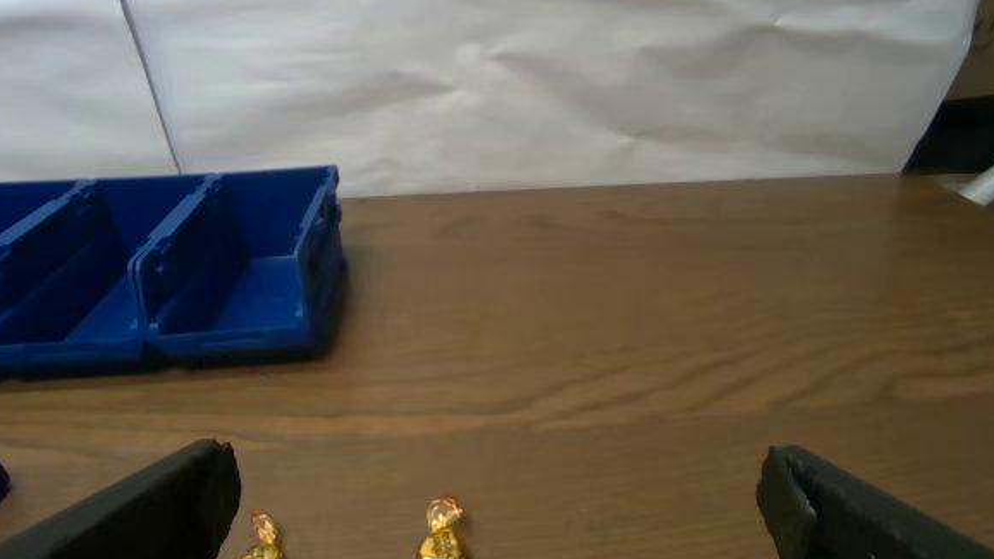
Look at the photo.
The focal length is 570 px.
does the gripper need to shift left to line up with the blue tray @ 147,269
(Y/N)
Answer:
Y
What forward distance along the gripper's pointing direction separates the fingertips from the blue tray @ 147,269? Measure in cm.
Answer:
22.4
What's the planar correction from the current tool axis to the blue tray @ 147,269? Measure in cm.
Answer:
22.2 left, 8.5 down
